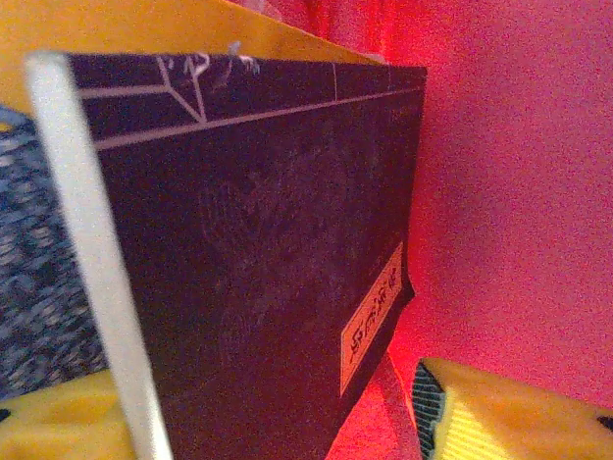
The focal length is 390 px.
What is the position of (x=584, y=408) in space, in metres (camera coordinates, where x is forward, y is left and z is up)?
(0.067, -0.048, -0.031)

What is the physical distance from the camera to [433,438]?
81 millimetres

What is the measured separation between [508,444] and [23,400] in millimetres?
80

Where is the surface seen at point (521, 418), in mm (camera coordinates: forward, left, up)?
(71, -40, -35)

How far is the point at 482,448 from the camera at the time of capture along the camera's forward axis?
6.1 cm

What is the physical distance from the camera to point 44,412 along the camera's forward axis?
0.063m

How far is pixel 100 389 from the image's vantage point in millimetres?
70

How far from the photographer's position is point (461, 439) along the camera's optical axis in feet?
0.223

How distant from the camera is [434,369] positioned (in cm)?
8.3

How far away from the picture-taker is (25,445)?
0.057 m

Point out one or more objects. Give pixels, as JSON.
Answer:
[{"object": "book", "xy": [257, 260]}]

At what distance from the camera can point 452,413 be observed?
7.2 centimetres
